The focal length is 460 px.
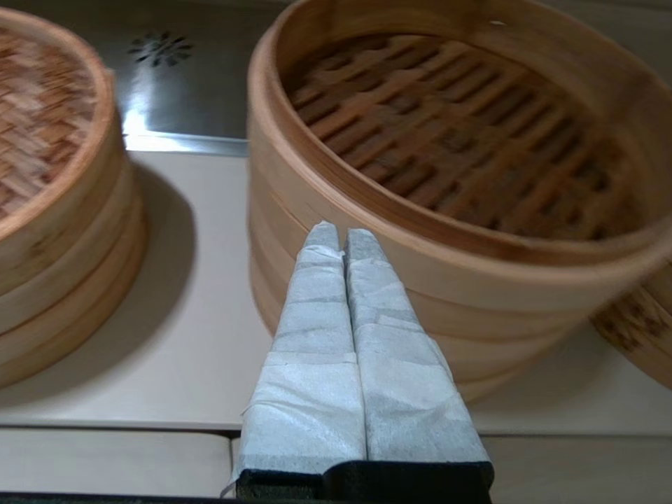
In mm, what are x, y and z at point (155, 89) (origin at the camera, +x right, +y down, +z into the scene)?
(-226, -204, 552)

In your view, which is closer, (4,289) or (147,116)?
(4,289)

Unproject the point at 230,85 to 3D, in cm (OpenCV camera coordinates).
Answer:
(-13.6, -21.4, 57.5)

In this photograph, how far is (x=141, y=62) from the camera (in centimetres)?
57.7

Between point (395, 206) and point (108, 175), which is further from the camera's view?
point (108, 175)

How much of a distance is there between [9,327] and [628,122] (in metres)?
0.43

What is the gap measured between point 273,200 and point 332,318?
167 mm

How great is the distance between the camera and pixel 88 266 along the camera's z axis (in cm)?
30.0

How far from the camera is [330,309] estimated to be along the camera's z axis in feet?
0.31

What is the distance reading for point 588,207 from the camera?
292 millimetres

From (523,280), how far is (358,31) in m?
0.23

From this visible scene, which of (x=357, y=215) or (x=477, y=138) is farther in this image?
(x=477, y=138)

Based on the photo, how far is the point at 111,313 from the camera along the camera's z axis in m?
0.36

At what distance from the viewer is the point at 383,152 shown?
28.5 cm

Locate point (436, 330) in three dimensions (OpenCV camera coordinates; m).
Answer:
(0.055, 0.044, 0.255)

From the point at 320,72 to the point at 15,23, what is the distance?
0.773 ft

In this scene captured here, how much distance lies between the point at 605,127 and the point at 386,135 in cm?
16.3

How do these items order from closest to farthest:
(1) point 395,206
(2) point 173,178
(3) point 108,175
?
(1) point 395,206
(3) point 108,175
(2) point 173,178

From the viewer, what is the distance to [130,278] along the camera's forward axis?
1.221ft

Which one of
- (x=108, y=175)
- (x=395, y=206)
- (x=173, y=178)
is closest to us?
(x=395, y=206)

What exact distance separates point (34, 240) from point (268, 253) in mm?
137

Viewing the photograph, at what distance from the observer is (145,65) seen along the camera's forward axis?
1.885 ft

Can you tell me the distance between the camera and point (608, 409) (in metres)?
0.39
